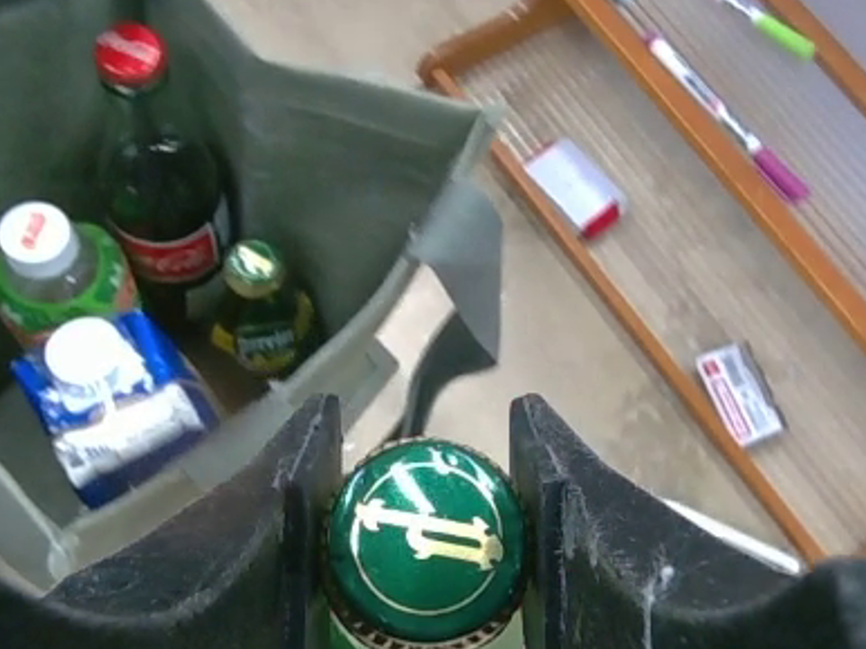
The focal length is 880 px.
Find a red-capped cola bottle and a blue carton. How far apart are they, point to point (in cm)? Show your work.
Red-capped cola bottle: pixel (129, 57), depth ≈ 34.9 cm
Blue carton: pixel (115, 405), depth ≈ 34.4 cm
Difference in the image plane ≈ 13.8 cm
Depth difference = 34.9 - 34.4 = 0.5 cm
Straight-line distance = √(difference in the image plane² + depth difference²) = √(13.8² + 0.5²) = 13.8 cm
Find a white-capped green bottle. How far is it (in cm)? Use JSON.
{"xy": [37, 241], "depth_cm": 38.2}
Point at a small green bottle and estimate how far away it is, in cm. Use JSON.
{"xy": [254, 270], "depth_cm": 42.9}
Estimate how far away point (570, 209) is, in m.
0.666
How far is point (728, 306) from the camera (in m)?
0.682
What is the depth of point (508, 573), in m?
0.107
